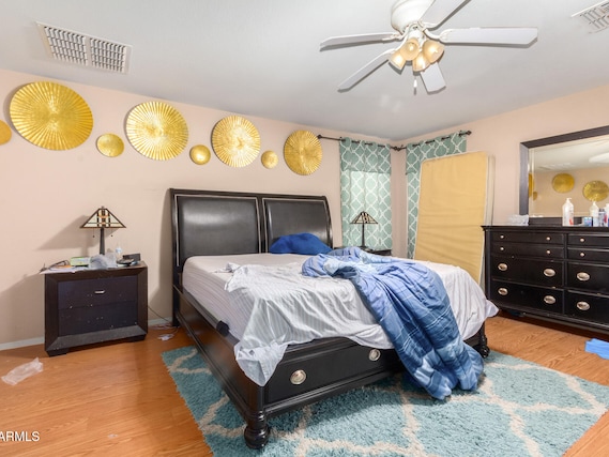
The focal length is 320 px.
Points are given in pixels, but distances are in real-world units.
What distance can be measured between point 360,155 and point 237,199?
83.7 inches

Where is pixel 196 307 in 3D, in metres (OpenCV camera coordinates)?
(-0.85, 0.62, 2.51)

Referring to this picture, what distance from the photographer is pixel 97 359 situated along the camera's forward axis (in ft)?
8.58

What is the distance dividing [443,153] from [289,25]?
3240 millimetres

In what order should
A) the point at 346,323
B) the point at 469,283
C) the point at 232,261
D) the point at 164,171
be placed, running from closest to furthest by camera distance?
the point at 346,323 → the point at 469,283 → the point at 232,261 → the point at 164,171

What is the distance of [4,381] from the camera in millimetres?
2245

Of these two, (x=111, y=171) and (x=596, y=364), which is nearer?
(x=596, y=364)

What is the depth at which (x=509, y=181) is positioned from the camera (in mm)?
3981

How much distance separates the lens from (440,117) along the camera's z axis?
13.6ft

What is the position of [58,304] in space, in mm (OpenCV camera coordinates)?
(-2045, 631, 2663)

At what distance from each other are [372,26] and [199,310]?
93.8 inches

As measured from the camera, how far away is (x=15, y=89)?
9.37 feet

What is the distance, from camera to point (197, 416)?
71.9 inches

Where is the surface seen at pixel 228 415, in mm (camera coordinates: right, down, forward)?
(-433, 1067, 1821)

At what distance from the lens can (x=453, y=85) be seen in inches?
125

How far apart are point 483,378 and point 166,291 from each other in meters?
3.12

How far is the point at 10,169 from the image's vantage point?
2.87 meters

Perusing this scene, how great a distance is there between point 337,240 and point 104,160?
305 centimetres

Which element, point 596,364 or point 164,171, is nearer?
point 596,364

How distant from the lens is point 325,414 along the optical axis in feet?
5.99

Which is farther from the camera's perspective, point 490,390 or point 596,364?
point 596,364

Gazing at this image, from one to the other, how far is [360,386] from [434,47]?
2.07m

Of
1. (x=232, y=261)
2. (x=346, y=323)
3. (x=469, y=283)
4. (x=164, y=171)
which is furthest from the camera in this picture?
(x=164, y=171)
